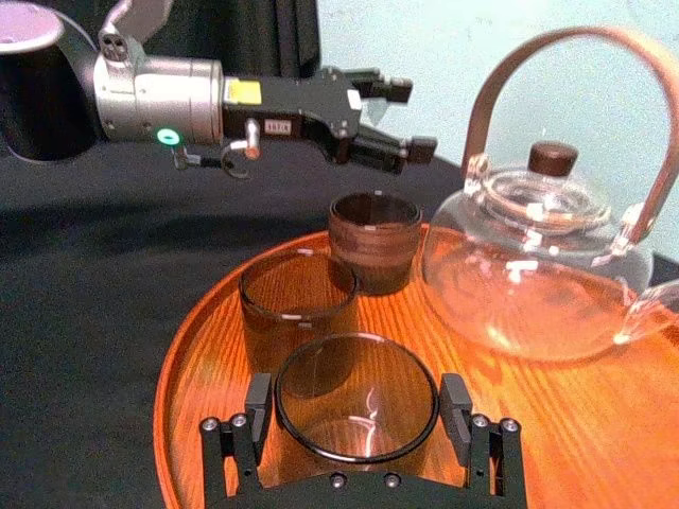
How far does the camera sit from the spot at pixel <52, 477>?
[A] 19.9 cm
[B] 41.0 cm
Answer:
[A]
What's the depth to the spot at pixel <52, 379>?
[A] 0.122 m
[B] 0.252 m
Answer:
[B]
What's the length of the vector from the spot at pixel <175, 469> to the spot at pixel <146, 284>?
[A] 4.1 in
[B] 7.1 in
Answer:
[B]
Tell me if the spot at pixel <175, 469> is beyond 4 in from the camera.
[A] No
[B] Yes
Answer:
[B]
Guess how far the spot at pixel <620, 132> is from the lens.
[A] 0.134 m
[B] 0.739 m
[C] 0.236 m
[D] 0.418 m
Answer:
[D]
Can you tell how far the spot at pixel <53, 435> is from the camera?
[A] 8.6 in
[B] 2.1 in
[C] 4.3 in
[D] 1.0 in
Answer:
[A]
